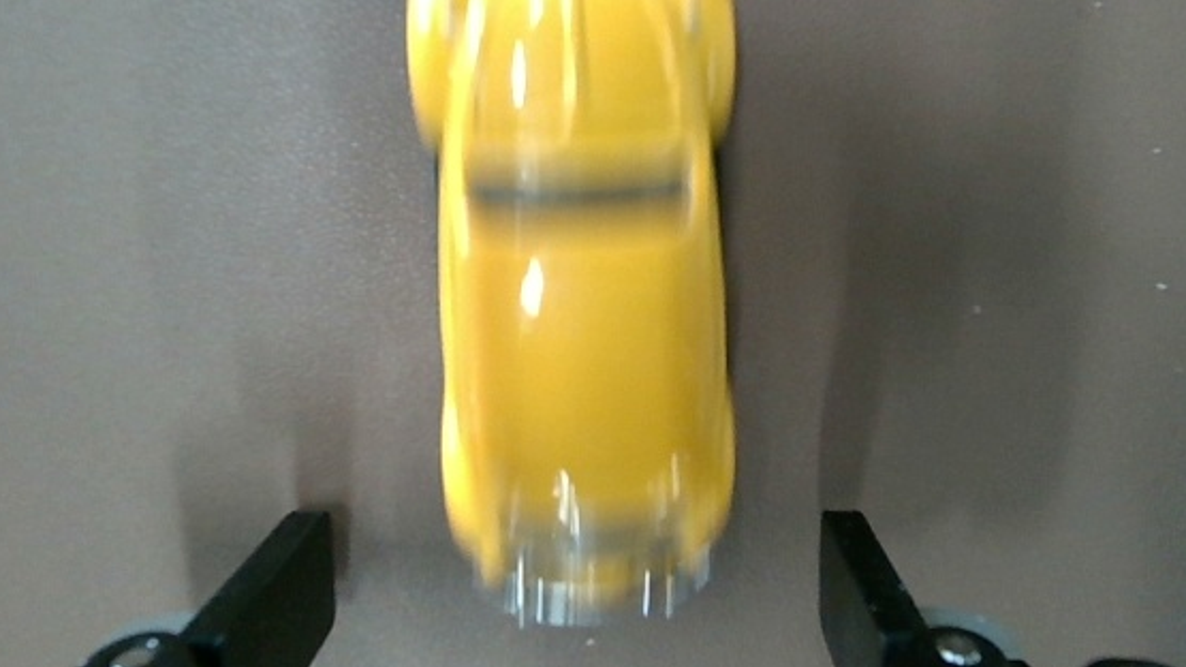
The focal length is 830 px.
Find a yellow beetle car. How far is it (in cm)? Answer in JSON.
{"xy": [569, 26], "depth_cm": 10.9}
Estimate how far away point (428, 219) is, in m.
0.14
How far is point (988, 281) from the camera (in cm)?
14.8
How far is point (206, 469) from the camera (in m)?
0.14
